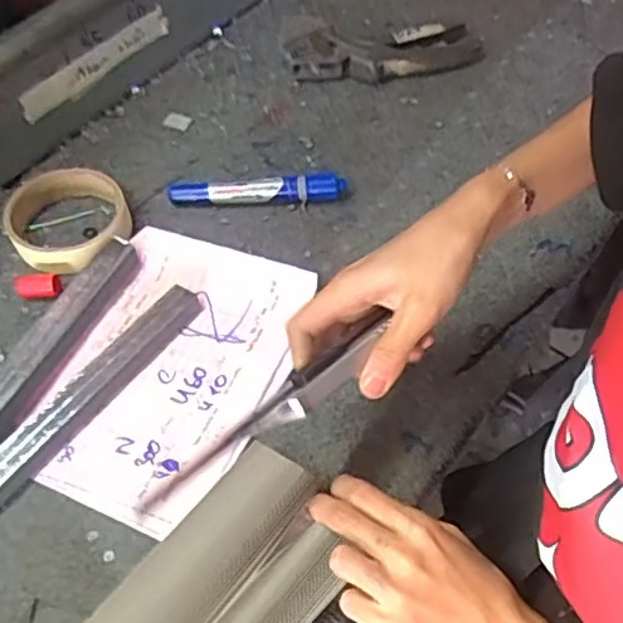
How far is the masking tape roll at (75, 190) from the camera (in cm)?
53.3
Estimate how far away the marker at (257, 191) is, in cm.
55.7
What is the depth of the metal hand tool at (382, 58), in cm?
64.7
